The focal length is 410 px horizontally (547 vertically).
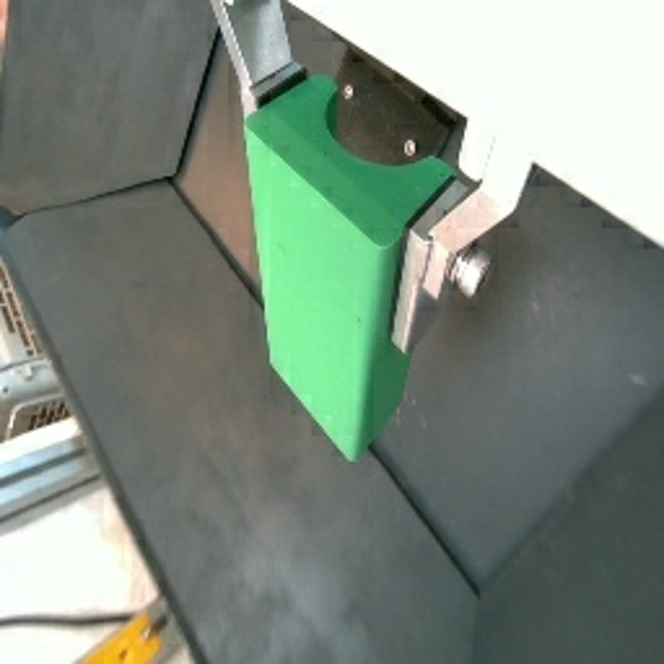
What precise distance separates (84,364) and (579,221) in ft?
1.594

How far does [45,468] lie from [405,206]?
1.567 feet

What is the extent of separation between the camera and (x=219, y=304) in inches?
18.19

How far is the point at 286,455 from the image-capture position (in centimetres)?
39.8

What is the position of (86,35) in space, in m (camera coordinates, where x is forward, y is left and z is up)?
(0.456, 0.270, 0.254)

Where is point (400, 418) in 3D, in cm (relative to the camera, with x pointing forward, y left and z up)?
(38.6, -7.3, -6.2)

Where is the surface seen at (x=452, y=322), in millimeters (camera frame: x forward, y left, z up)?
(350, -111, 6)

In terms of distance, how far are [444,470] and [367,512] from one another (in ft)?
0.252

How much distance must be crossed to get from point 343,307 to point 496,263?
0.243 metres

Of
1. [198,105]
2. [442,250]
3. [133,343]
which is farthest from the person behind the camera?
[198,105]

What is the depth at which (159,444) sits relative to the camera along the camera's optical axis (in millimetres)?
410

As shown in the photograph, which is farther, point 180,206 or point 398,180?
point 180,206

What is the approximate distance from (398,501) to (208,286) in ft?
0.903

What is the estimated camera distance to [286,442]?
40.3cm

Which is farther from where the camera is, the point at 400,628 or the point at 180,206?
the point at 180,206

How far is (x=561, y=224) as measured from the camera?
29.8cm

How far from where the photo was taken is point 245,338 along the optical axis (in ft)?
1.461

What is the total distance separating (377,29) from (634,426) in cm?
29.9

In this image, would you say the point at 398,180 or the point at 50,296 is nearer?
the point at 398,180

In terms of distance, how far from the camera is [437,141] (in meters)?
0.337

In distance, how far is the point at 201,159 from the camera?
505mm

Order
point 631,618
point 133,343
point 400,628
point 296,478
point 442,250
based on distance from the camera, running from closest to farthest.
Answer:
point 442,250, point 631,618, point 400,628, point 296,478, point 133,343

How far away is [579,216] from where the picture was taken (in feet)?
0.957
